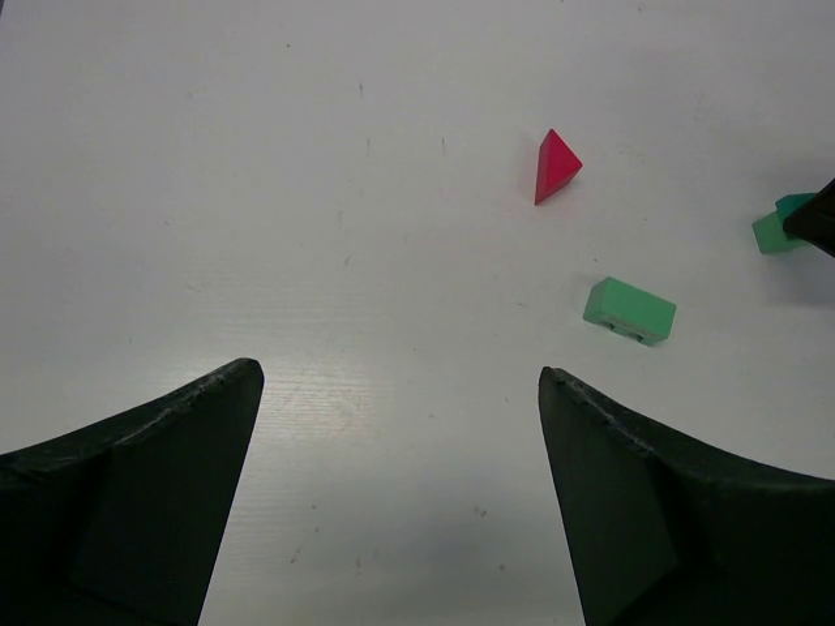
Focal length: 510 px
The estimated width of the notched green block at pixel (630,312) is four centimetres.
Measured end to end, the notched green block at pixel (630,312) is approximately six centimetres.
